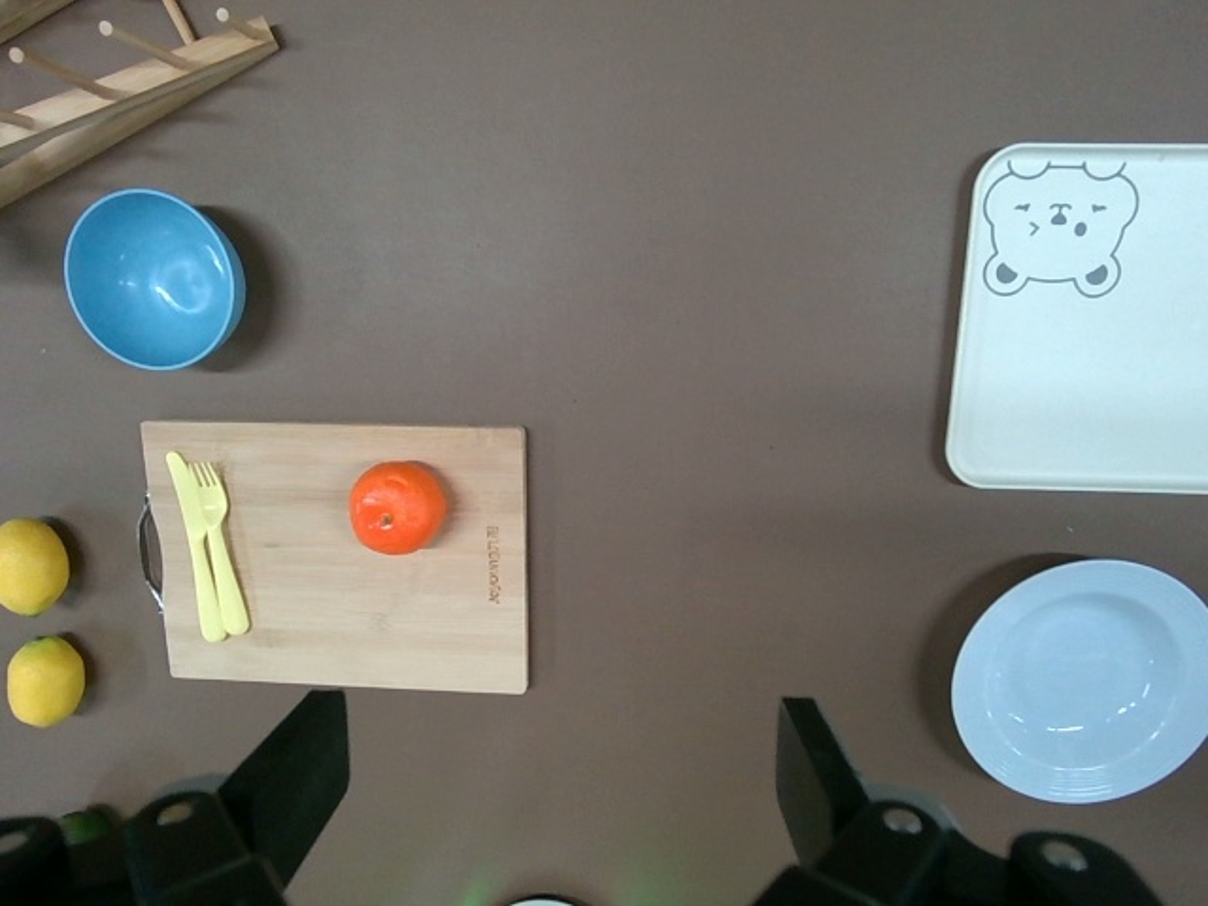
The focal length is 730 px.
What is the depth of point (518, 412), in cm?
61.3
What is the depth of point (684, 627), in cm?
64.3
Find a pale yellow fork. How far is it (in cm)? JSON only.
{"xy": [212, 495], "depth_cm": 62.1}
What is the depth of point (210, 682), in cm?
67.7
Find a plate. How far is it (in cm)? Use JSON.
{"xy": [1080, 680], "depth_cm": 62.7}
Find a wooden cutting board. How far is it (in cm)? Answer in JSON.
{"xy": [346, 614], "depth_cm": 64.4}
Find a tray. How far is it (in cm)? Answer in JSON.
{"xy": [1080, 376], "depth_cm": 58.1}
